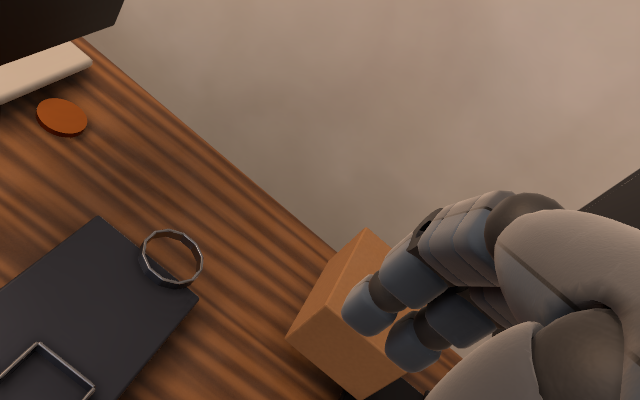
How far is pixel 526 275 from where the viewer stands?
0.289 feet

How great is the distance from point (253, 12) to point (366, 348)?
642 mm

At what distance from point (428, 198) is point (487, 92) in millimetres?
233

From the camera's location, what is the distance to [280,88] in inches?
39.93

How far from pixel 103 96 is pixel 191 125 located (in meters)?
0.375

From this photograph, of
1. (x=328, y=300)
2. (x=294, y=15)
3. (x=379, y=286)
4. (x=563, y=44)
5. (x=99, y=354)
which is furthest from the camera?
(x=294, y=15)

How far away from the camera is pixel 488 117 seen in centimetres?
90.3

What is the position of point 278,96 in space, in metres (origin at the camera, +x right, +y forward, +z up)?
(-0.079, 1.024, 0.198)

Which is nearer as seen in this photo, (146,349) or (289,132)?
(146,349)

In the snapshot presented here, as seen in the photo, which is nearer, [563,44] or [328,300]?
[328,300]

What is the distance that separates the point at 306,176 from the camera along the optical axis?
1094mm

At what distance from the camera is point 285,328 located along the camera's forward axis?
2.282 ft

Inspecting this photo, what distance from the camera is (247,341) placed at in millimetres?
651

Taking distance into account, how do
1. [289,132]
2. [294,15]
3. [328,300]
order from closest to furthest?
[328,300] → [294,15] → [289,132]

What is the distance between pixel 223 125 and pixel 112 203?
47.4cm

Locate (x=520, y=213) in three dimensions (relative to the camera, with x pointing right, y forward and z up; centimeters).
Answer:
(4.1, 11.0, -0.3)

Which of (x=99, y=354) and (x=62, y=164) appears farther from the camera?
(x=62, y=164)

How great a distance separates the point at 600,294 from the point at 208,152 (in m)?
0.775

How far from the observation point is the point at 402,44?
35.13 inches

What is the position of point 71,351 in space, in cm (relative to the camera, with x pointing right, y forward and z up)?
(-23.0, 49.7, -14.0)

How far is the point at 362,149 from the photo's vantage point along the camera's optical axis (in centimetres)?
101.8

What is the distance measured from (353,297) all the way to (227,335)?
0.500 m

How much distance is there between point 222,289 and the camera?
0.676 m
